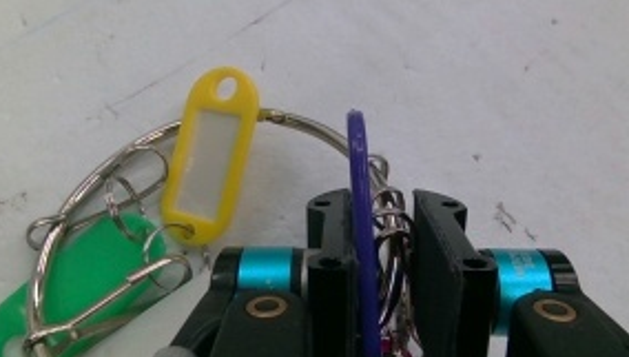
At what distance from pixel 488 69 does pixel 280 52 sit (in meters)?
0.072

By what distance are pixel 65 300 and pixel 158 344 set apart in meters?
0.025

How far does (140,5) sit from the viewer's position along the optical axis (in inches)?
6.13

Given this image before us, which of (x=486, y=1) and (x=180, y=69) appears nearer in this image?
(x=180, y=69)

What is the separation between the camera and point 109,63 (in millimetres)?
147

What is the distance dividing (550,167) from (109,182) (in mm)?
136

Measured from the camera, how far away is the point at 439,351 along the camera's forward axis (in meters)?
0.081

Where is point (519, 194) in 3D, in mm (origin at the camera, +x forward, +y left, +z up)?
(151, -66, -5)

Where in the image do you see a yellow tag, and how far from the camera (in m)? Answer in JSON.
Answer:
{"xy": [209, 160], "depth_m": 0.127}

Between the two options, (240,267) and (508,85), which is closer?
(240,267)

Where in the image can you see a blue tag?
(362, 231)

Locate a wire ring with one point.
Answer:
(142, 160)

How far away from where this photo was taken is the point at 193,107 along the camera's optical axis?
0.427ft

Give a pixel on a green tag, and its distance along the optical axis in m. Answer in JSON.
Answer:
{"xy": [71, 293], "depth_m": 0.119}

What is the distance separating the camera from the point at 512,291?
77 mm

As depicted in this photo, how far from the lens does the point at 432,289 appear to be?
3.38 inches

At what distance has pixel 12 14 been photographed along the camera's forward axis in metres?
0.148

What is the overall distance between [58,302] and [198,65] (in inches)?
3.05

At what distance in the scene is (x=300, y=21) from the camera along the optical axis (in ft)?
0.532

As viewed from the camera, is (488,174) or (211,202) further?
(488,174)

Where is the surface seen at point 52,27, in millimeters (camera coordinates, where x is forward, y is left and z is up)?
(148, 78, 45)
